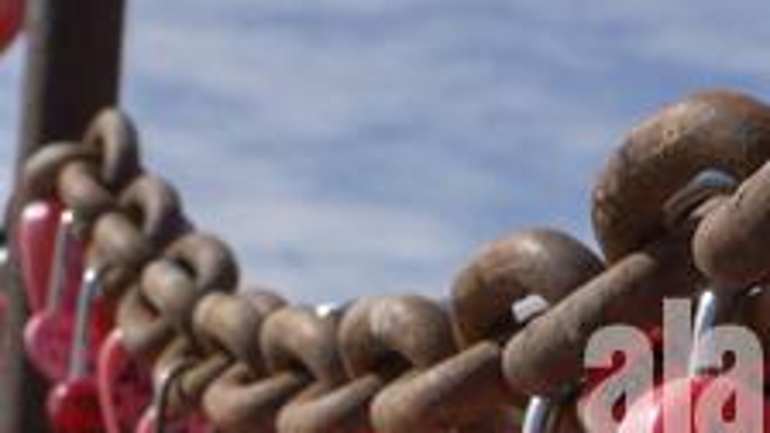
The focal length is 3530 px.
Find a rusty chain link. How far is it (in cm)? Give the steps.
Pixel: (644, 231)
Edge pixels: (527, 396), (740, 97)
Span in pixels = √((740 - 527)² + (396 - 97)²) = 367 px
Actual span ≈ 5.4 cm
Depth = focal length · actual span / span in pixels = 3530 · 5.4 / 367 = 51.9 cm
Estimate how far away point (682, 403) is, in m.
0.504
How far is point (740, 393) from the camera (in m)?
0.508
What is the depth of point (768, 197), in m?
0.475
